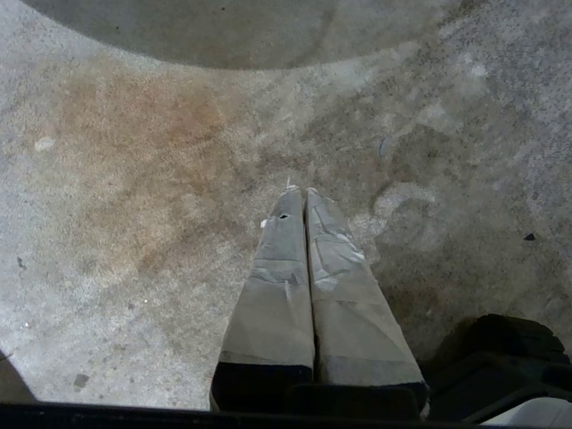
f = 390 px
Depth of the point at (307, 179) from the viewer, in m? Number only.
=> 0.524
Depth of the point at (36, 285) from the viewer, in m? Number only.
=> 0.518
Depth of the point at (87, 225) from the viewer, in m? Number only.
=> 0.512
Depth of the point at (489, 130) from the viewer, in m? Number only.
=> 0.533
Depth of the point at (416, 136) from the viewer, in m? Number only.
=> 0.528
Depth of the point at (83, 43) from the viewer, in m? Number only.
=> 0.490
